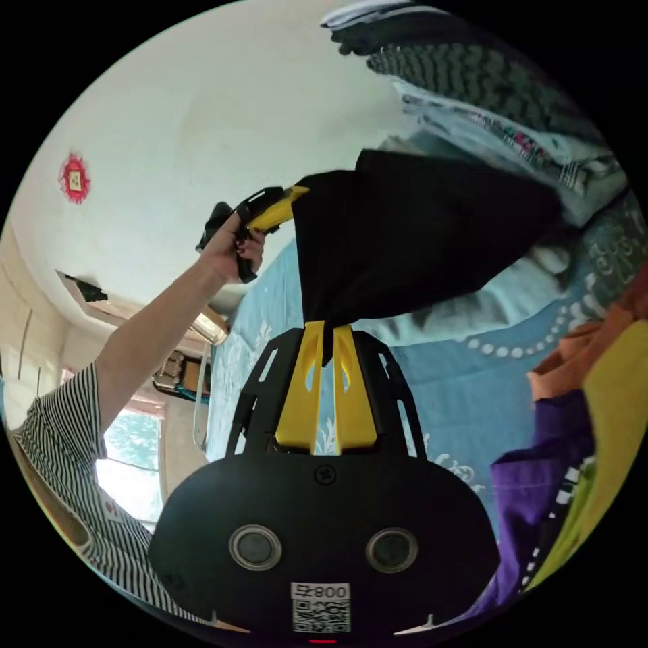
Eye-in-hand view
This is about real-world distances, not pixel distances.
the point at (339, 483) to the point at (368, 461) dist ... 1.1 cm
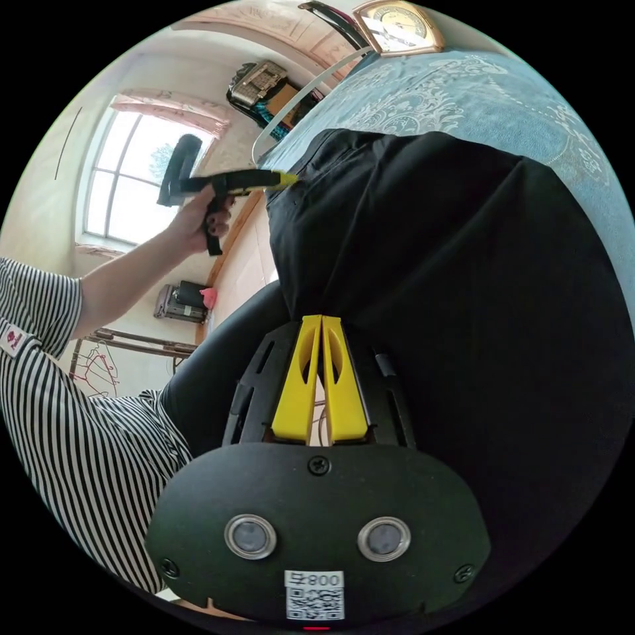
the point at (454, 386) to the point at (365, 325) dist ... 9.6 cm
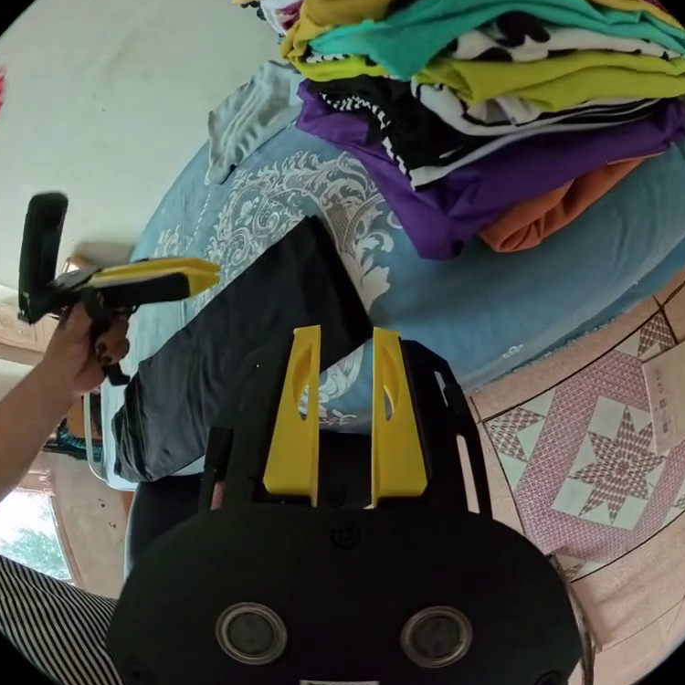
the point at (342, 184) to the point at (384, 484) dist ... 36.5 cm
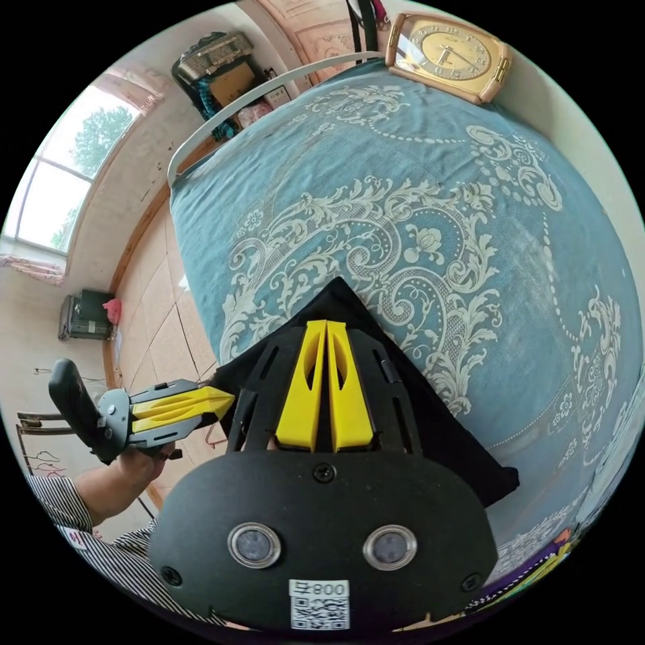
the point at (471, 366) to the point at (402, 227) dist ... 21.9 cm
